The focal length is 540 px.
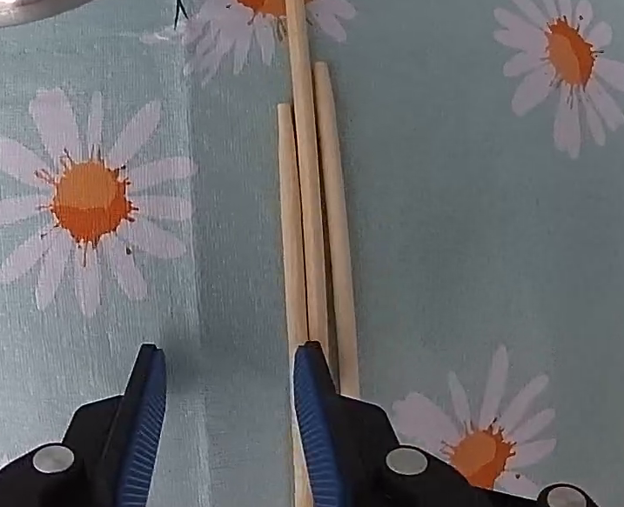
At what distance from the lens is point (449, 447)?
149 mm

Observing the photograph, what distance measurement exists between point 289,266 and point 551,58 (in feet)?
0.361

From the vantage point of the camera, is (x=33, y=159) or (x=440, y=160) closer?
(x=33, y=159)

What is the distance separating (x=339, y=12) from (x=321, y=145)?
39mm

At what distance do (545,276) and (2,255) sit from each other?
6.07 inches

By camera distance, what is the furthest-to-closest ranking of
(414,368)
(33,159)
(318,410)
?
(414,368)
(33,159)
(318,410)

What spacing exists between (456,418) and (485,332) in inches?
1.04

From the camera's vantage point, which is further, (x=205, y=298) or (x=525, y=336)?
(x=525, y=336)

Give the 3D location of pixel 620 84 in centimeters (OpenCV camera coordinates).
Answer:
(11.4, -5.8, 16.5)

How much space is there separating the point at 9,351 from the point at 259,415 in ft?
0.218

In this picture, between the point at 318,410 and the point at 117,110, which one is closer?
the point at 318,410

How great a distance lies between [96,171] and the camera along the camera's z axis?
0.124m

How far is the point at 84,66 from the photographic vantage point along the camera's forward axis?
122 millimetres

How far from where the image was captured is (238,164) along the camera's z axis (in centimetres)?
13.2

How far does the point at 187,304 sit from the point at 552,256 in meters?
0.110

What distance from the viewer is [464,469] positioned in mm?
151

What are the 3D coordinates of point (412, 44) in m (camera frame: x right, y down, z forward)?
(0.030, -0.059, 0.144)

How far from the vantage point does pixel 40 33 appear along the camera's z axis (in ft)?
0.389

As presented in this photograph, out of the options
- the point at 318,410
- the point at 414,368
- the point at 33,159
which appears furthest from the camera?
the point at 414,368

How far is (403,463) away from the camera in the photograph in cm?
8.1

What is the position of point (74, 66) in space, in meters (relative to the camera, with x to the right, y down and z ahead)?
(-0.060, -0.048, 0.121)

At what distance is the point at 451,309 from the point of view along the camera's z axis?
5.82 inches

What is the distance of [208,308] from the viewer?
0.131 meters
